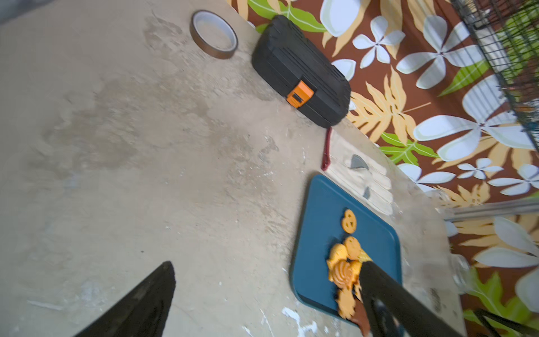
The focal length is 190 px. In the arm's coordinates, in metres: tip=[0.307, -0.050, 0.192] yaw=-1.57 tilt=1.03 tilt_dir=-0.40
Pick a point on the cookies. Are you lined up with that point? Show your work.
Cookies: at (343, 262)
Going straight down, the gripper lands at: (189, 266)
Error right in the image: about 0.257 m
Error up in the image: about 0.002 m
Image right, in the arm's axes = (cos(yaw), sin(yaw)) = (cos(-1.57), sin(-1.57)) = (0.001, -1.000)
Image up, in the arm's axes = (-sin(yaw), cos(yaw)) = (1.000, 0.001)
Move = error right * image right + error up * image up = 0.257 * (0.001, -1.000) + 0.002 * (1.000, 0.001) = (0.002, -0.257) m
Goal = tip + move = (0.307, -0.050) + (0.002, -0.257) = (0.309, -0.307) m
Length of the move = sqrt(0.002^2 + (-0.257)^2) = 0.257 m
Lined up (within 0.02 m)? 0.257 >= 0.02, so no
